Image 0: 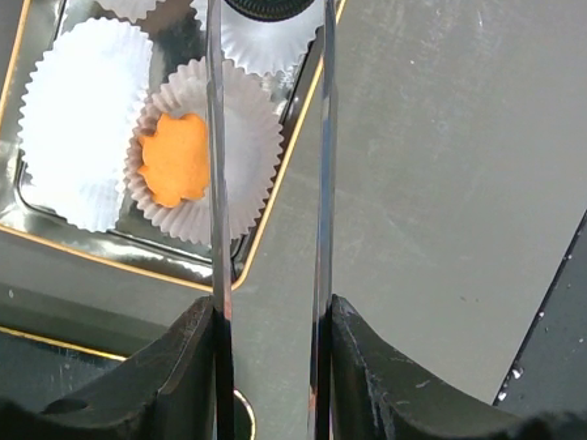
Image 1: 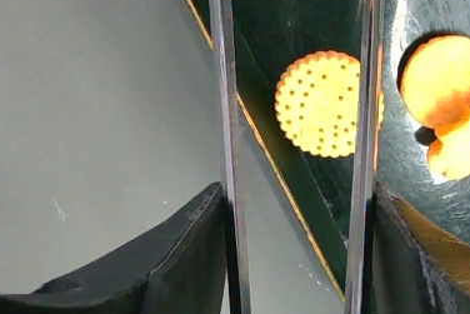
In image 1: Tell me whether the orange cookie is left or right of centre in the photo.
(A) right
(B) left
(A)
